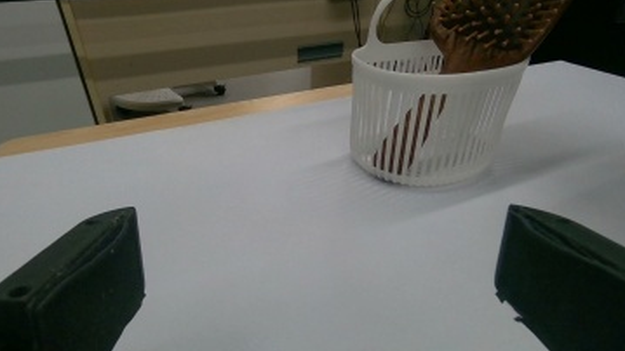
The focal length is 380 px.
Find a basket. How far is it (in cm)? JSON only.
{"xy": [422, 120], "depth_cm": 27.3}
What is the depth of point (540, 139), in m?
0.37
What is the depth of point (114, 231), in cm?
8.1
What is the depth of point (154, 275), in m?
0.23
